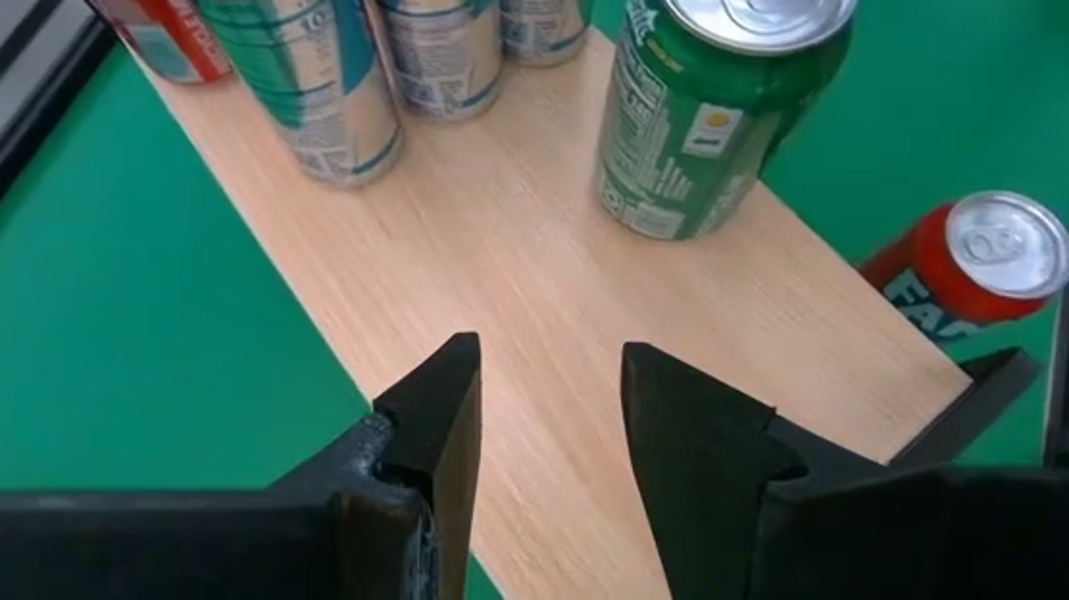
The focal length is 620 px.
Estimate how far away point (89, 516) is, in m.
0.035
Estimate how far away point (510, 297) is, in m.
0.267
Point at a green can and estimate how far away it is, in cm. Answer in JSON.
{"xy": [741, 0], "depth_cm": 16.5}
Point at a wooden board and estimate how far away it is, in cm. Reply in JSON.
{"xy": [475, 245], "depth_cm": 27.6}
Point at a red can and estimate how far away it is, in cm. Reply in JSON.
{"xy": [975, 266], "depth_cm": 28.8}
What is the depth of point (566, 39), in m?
0.294
